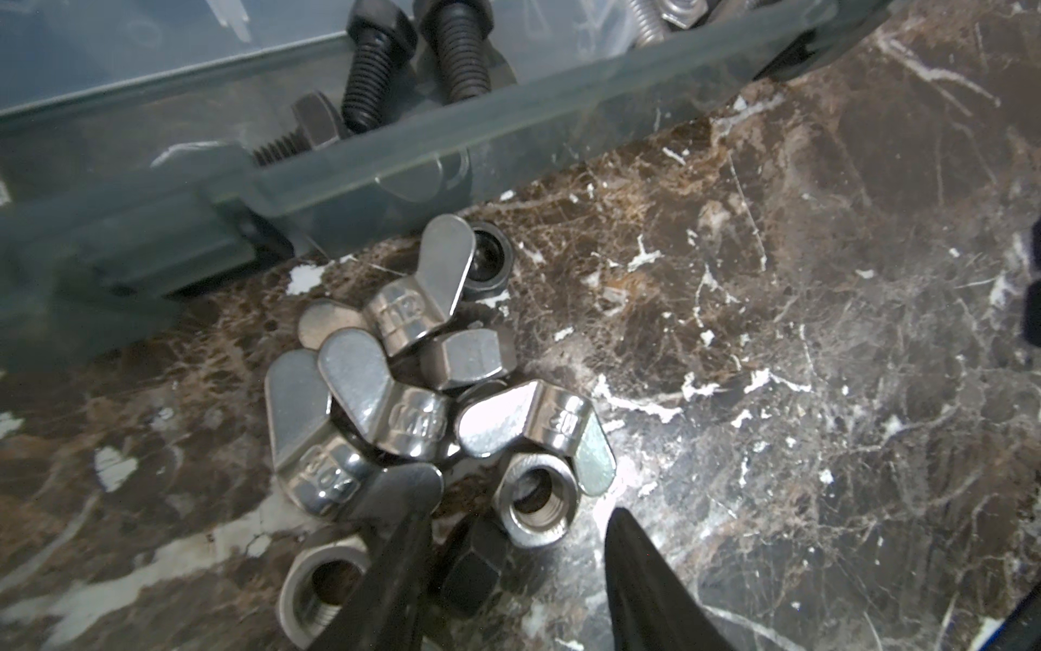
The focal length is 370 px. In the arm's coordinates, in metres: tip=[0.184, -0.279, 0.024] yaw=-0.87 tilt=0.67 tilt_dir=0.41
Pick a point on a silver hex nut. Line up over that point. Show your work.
Silver hex nut: pixel (535, 499)
Going straight down, the gripper lands at: (507, 527)
Gap right in the image ≈ 0.011 m
Gap up in the image ≈ 0.004 m
Image right, in the arm's axes = (cos(yaw), sin(yaw)) = (cos(-0.87), sin(-0.87)) = (0.645, -0.764)
Image up, in the arm's axes = (-sin(yaw), cos(yaw)) = (0.764, 0.645)
Move = gap right * image right + gap up * image up = 0.011 * (0.645, -0.764) + 0.004 * (0.764, 0.645) = (0.010, -0.006) m
New position = tip + move = (0.184, -0.279) + (0.010, -0.006) = (0.194, -0.285) m
Length of the move = sqrt(0.010^2 + (-0.006)^2) = 0.012 m
Lined up to begin with (within 0.02 m)? 0.012 < 0.02, so yes
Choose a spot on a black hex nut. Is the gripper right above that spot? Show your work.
Black hex nut: pixel (473, 563)
Going straight down, the gripper lands at: (507, 527)
Gap right in the image ≈ -0.010 m
Gap up in the image ≈ -0.004 m
Image right, in the arm's axes = (cos(yaw), sin(yaw)) = (cos(-0.87), sin(-0.87)) = (0.645, -0.764)
Image up, in the arm's axes = (-sin(yaw), cos(yaw)) = (0.764, 0.645)
Move = gap right * image right + gap up * image up = -0.010 * (0.645, -0.764) + (-0.004) * (0.764, 0.645) = (-0.010, 0.005) m
New position = tip + move = (0.184, -0.279) + (-0.010, 0.005) = (0.174, -0.274) m
Length of the move = sqrt((-0.010)^2 + 0.005^2) = 0.011 m
Lined up (within 0.02 m)? 0.011 < 0.02, so yes
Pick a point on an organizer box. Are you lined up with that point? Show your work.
Organizer box: pixel (394, 163)
Going straight down, the gripper lands at: (507, 527)
Gap right in the image ≈ -0.031 m
Gap up in the image ≈ 0.075 m
Image right, in the arm's axes = (cos(yaw), sin(yaw)) = (cos(-0.87), sin(-0.87)) = (0.645, -0.764)
Image up, in the arm's axes = (-sin(yaw), cos(yaw)) = (0.764, 0.645)
Move = gap right * image right + gap up * image up = -0.031 * (0.645, -0.764) + 0.075 * (0.764, 0.645) = (0.037, 0.072) m
New position = tip + move = (0.184, -0.279) + (0.037, 0.072) = (0.221, -0.207) m
Length of the move = sqrt(0.037^2 + 0.072^2) = 0.081 m
Lined up (within 0.02 m)? 0.081 >= 0.02, so no
